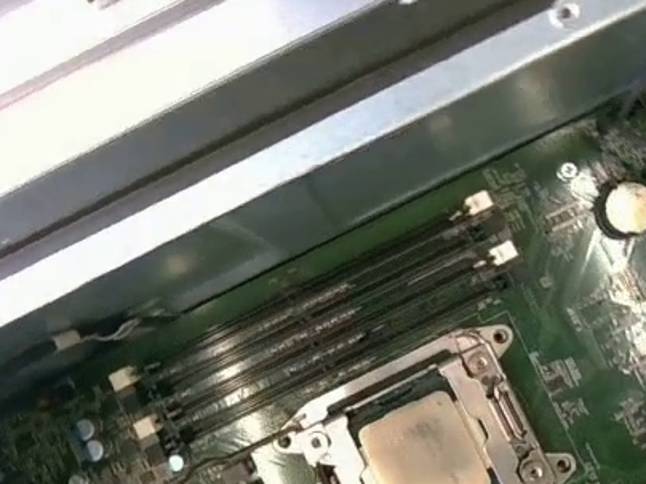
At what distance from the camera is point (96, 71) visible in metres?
0.289

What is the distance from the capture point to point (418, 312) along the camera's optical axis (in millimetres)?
244

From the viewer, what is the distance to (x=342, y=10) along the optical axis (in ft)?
0.931

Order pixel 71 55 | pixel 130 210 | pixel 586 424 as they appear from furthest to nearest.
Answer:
pixel 71 55 > pixel 586 424 > pixel 130 210

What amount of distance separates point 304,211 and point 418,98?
0.295 feet

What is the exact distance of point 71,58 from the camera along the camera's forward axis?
29.1cm

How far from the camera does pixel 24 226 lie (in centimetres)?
10.5

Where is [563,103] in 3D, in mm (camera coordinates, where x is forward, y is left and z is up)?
(212, -81, 46)

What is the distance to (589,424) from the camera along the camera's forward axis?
0.770 feet

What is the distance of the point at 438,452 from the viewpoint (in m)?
0.231

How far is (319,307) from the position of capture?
24.8 centimetres

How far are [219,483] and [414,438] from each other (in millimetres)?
79

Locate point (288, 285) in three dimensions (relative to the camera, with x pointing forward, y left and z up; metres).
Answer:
(0.250, 0.013, -0.017)

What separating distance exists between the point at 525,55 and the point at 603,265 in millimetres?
163

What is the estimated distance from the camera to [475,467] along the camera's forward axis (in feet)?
0.752

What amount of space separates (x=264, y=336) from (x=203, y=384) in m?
0.030

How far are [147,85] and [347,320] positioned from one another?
136mm

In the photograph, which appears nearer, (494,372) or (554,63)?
(554,63)

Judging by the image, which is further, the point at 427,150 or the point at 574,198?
the point at 574,198

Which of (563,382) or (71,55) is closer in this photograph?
(563,382)

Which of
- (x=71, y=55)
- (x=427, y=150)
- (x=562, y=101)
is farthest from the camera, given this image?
(x=71, y=55)

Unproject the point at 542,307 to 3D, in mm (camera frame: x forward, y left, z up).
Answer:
(241, -86, -26)

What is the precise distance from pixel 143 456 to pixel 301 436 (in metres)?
0.064
